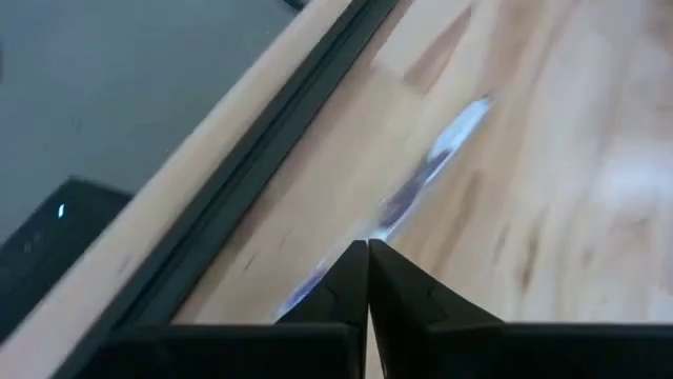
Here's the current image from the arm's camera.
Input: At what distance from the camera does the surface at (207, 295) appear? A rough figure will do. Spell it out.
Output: fifteen centimetres
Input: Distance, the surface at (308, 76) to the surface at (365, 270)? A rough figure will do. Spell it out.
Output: thirteen centimetres
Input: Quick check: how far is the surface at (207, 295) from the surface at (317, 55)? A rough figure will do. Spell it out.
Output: thirteen centimetres
